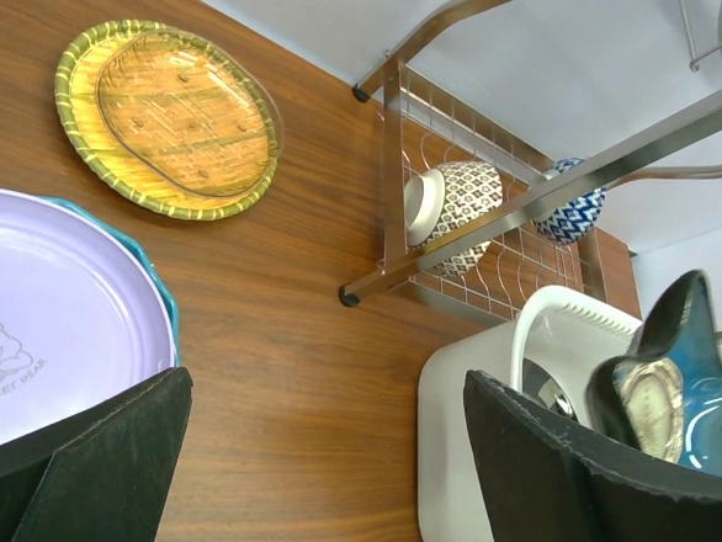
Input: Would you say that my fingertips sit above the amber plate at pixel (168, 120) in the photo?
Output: No
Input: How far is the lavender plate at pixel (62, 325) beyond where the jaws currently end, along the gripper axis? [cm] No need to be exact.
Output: 11 centimeters
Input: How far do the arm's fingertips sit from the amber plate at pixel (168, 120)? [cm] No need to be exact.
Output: 34 centimeters
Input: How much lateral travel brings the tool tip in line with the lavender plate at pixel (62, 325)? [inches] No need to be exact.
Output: Left: 7 inches
